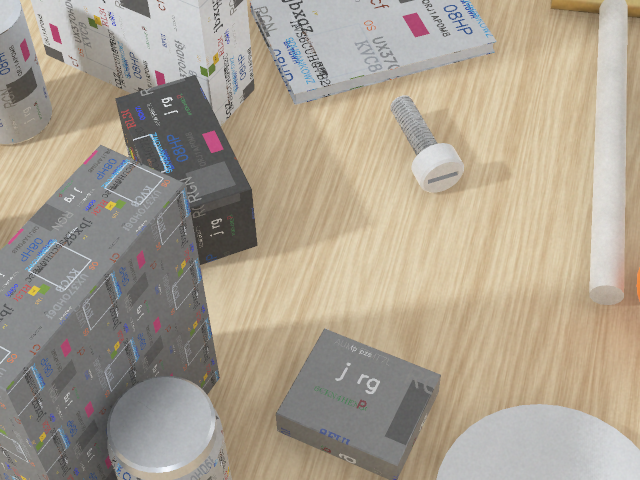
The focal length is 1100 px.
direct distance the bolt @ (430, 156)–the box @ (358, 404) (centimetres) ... 22
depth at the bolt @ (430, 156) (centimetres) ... 85
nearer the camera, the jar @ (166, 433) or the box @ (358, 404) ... jar
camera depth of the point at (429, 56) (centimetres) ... 95
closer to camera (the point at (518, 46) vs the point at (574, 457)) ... point at (574, 457)
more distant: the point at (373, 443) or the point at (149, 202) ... point at (373, 443)
